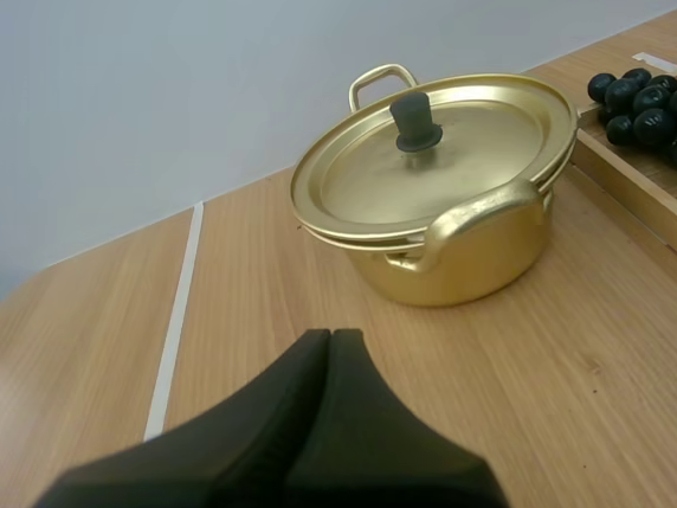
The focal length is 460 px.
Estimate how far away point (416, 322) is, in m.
0.270
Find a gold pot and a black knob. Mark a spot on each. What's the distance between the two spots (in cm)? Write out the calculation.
Gold pot: at (482, 175), depth ≈ 23.4 cm
Black knob: at (411, 110), depth ≈ 25.3 cm
Difference across the image ≈ 5.2 cm
Depth difference = 25.3 − 23.4 = 1.9 cm
Total distance = √(difference across the image² + depth difference²) = √(5.2² + 1.9²) = 5.5 cm
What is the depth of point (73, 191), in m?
0.450
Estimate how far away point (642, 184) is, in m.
0.261
